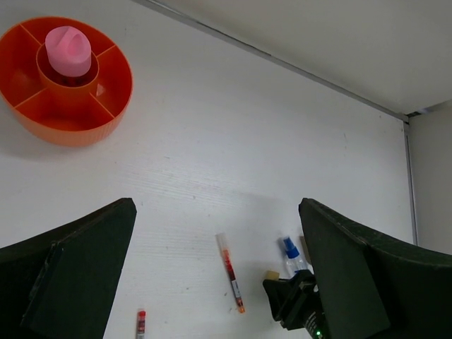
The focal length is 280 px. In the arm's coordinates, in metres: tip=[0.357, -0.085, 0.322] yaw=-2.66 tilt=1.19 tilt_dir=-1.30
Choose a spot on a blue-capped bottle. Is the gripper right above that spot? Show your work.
Blue-capped bottle: at (295, 264)
Going straight down, the gripper lands at: (129, 229)
Error right in the image ~ 0.302 m
Error up in the image ~ -0.061 m
Image right, in the arm's axes = (cos(yaw), sin(yaw)) = (cos(-2.66), sin(-2.66)) = (-0.886, -0.463)
Image up, in the arm's axes = (-sin(yaw), cos(yaw)) = (0.463, -0.886)
Move = error right * image right + error up * image up = 0.302 * (-0.886, -0.463) + (-0.061) * (0.463, -0.886) = (-0.296, -0.086) m
New position = tip + move = (0.357, -0.085) + (-0.296, -0.086) = (0.061, -0.171) m
Length of the move = sqrt((-0.296)**2 + (-0.086)**2) = 0.308 m
Lined up (within 0.02 m)? 0.308 >= 0.02, so no
